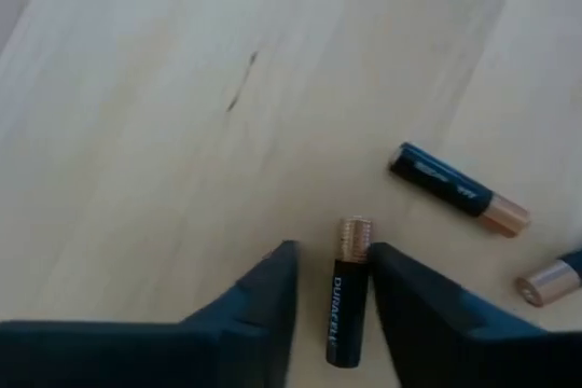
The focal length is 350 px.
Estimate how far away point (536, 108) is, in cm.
10.0
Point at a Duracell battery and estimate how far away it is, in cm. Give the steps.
Position in the image: (429, 172)
Edges: (394, 154), (522, 228)
Apparent span = sqrt((522 - 394)^2 + (228 - 154)^2) = 148 px
Actual span ≈ 4.0 cm
Depth = focal length * actual span / apparent span = 350 * 4.0 / 148 = 9.5 cm
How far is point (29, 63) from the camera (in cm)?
9.8
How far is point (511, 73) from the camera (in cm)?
10.0
